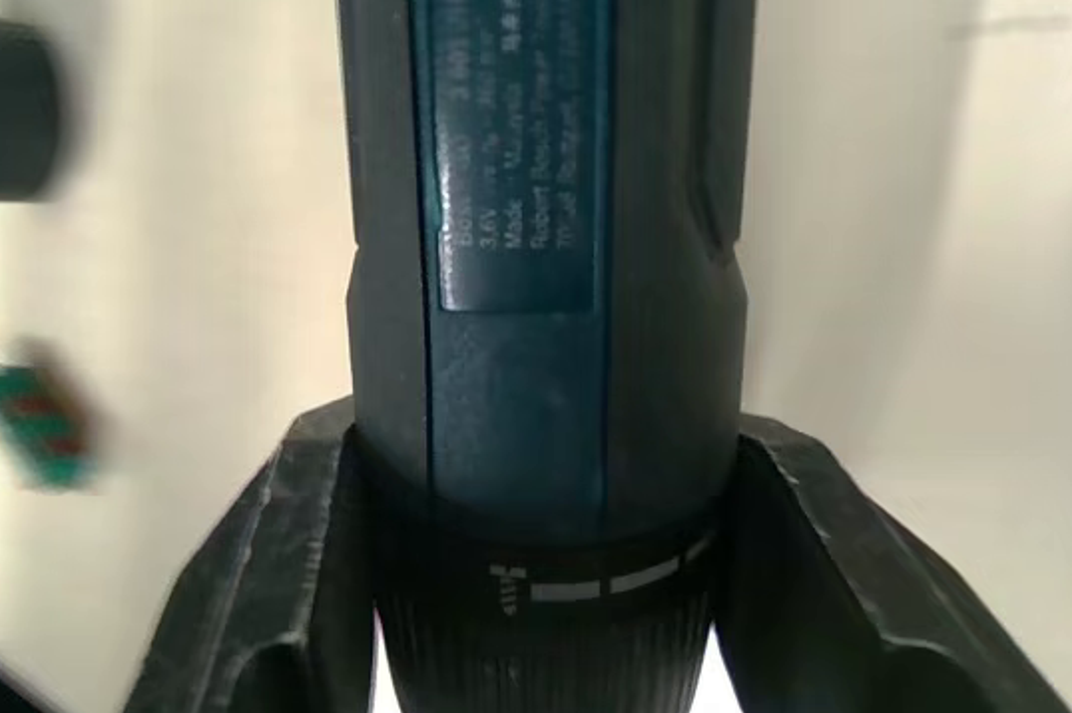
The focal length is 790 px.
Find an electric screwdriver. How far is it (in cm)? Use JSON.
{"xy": [548, 12], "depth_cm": 5.7}
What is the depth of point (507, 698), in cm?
7.5
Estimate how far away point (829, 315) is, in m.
0.097
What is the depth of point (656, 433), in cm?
6.6
